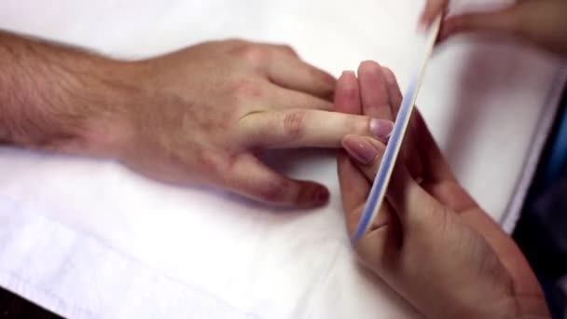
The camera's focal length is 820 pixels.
**Question:** If you stretched a string from the nail file located at (397, 133) straight to pixel (59, 207), how long would it be? A rough figure will do.
**Answer:** About 308 mm, straight-line.

**Question:** Which of pixel (135, 97) or the nail file is the shorter distance from the camera?
**Answer:** The nail file is closest.

**Question:** how far away is pixel (59, 207) from the camera in this shot
A rough figure will do.
**Answer:** Looks like 664 mm.

**Question:** distance camera pixel (265, 219)
A rough figure will do.
**Answer:** I'd say 649 mm.

